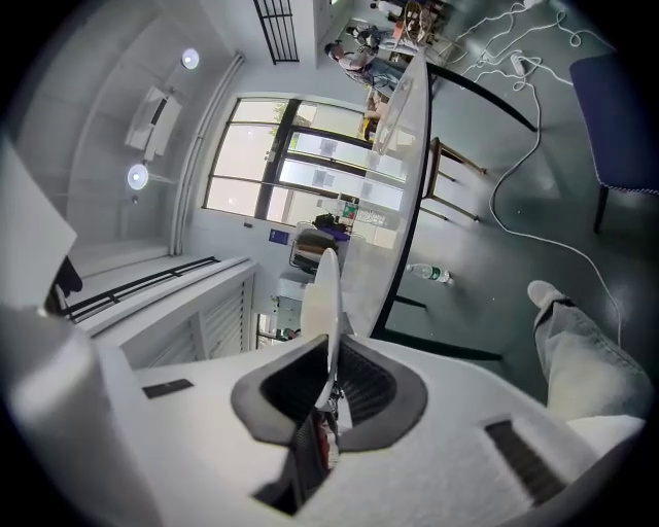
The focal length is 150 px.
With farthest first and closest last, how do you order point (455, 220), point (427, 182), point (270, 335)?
point (270, 335), point (455, 220), point (427, 182)

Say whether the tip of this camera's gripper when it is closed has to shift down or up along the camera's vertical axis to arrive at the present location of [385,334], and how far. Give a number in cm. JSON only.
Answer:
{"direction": "down", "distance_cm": 18.2}

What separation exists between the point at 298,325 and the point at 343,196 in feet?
11.260

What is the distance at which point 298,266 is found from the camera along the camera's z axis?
353.2cm

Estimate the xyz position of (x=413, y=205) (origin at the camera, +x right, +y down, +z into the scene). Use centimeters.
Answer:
(19.9, -13.4, 34.1)

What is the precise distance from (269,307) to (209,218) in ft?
9.839

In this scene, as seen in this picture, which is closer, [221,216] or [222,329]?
[222,329]

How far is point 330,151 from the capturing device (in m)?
3.672

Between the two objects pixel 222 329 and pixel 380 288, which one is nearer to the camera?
pixel 380 288

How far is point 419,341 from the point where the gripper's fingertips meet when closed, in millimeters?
514

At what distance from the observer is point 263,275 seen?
3.911 metres

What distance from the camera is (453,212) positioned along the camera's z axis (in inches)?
39.65

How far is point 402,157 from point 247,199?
4.477 m

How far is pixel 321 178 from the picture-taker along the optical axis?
384.9 cm

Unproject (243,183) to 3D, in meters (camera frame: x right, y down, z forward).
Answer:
(-2.463, -2.149, 3.763)

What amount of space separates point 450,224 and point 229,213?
4550 millimetres

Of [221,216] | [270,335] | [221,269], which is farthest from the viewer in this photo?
[270,335]

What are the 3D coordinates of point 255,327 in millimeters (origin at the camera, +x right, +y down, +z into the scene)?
(-2331, 2089, 4304)

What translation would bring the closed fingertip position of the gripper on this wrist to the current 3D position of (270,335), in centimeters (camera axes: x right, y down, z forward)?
(-198.2, 238.5, 447.8)

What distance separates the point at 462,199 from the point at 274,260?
12.624 ft

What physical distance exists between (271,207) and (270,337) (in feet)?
13.203

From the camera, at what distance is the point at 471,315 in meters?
0.708

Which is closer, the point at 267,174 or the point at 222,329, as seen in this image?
the point at 222,329

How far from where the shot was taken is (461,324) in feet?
2.472

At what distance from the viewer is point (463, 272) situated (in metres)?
0.840

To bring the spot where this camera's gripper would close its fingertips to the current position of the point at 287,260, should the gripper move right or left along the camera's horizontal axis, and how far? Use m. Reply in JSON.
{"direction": "left", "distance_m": 1.098}

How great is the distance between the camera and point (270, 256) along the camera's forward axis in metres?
3.826
